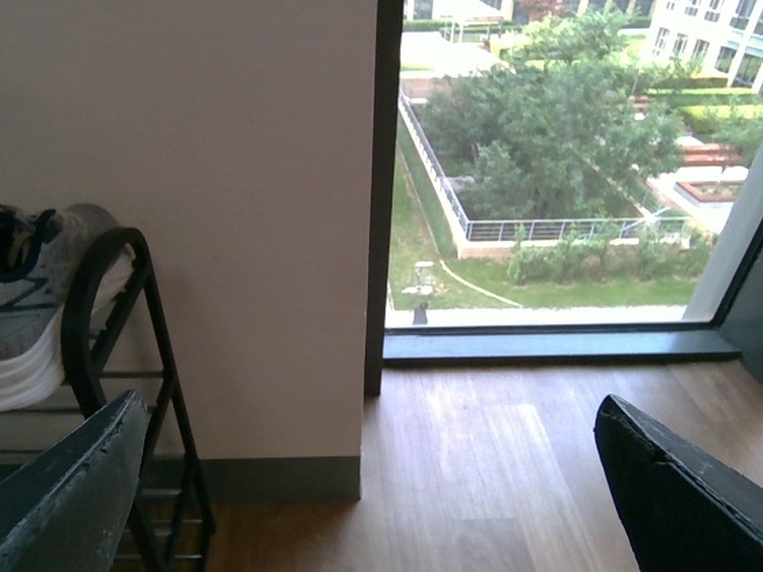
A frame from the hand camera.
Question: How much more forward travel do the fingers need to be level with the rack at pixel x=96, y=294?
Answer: Around 29.3 cm to go.

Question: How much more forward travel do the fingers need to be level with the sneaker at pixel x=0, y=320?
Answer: Around 23.6 cm to go.

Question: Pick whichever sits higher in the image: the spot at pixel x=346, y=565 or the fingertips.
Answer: In the image, the fingertips appear higher than the spot at pixel x=346, y=565.

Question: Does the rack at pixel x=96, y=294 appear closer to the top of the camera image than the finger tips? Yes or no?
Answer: Yes.

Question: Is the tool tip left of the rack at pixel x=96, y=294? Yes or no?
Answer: no

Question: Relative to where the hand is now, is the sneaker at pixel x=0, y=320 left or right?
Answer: Easy: left.

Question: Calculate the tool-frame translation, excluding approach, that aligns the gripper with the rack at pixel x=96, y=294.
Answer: The in-plane displacement from the gripper axis to the rack at pixel x=96, y=294 amounts to 19.3 cm to the left and 15.1 cm down.

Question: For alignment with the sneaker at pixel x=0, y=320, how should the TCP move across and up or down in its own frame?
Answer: Move the gripper 23.6 cm to the left and 13.8 cm down.

